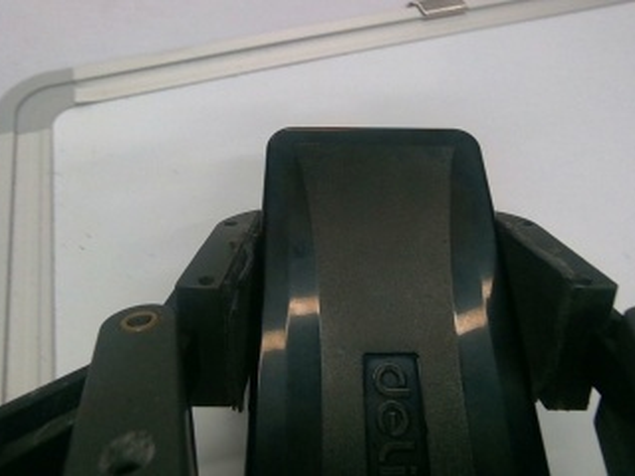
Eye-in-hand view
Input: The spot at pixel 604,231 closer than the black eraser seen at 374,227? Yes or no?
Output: No
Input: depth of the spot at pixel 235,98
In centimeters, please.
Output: Around 14.7 centimeters
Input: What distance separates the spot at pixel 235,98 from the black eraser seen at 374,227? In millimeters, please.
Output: Around 88 millimeters
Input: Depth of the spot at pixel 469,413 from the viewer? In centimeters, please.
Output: Around 6.6 centimeters
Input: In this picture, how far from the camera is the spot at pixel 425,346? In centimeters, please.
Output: Around 7.1 centimeters
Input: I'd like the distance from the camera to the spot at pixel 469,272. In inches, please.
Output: Around 3.1 inches
